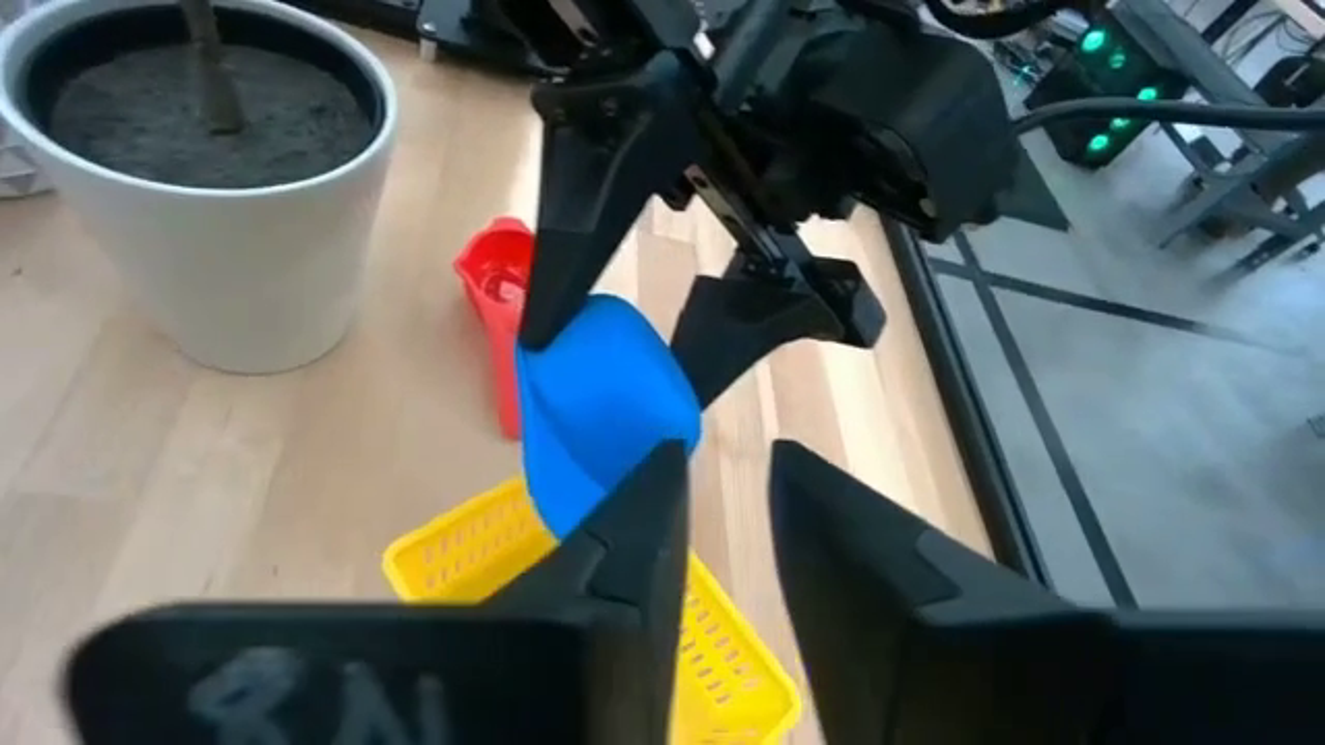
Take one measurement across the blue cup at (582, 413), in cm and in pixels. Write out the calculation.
True span ≈ 5.3 cm
Edges: (522, 455), (672, 352)
Span in pixels = √((672 - 522)² + (455 - 352)²) = 182 px
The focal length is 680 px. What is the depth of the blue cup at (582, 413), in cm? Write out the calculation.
Distance from the camera = focal length · true span / span in pixels = 680 · 5.3 / 182 = 19.8 cm
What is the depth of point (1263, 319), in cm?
289.0
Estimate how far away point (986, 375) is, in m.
1.994
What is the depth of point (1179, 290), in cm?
277.4
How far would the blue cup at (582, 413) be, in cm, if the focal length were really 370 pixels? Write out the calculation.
Distance from the camera = focal length · true span / span in pixels = 370 · 5.3 / 182 = 10.8 cm
